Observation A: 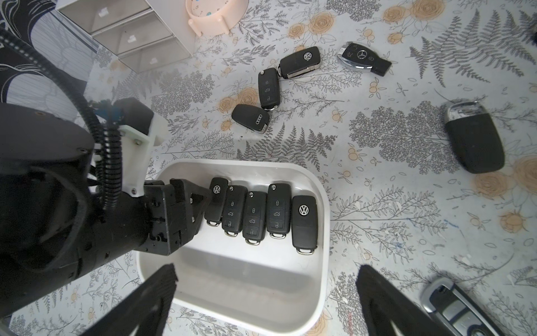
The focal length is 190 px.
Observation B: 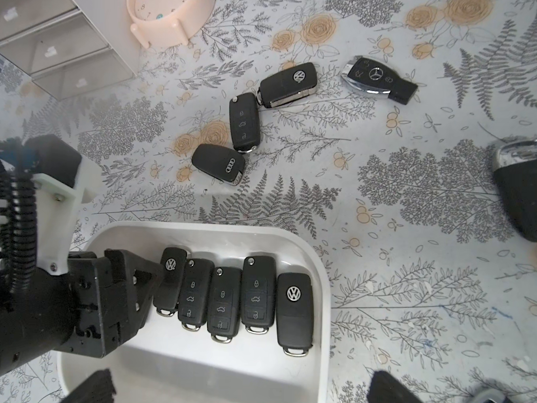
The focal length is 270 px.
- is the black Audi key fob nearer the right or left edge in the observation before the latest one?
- right
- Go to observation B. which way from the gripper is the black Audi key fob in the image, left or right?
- right
